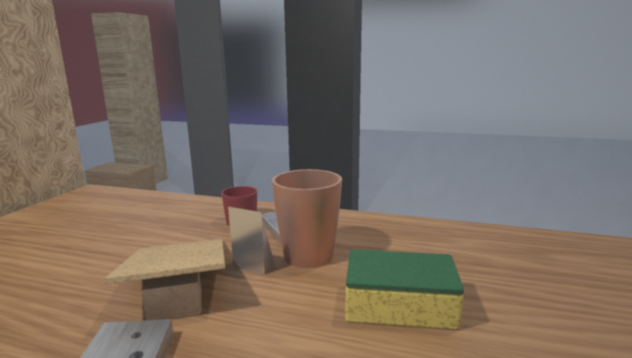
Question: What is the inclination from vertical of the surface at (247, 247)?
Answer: About 0°

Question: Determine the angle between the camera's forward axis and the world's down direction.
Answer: About 73°

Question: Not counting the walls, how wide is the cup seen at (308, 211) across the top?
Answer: About 7 cm

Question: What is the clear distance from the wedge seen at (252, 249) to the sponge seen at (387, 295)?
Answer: About 9 cm

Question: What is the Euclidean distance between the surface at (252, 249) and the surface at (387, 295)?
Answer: About 16 cm

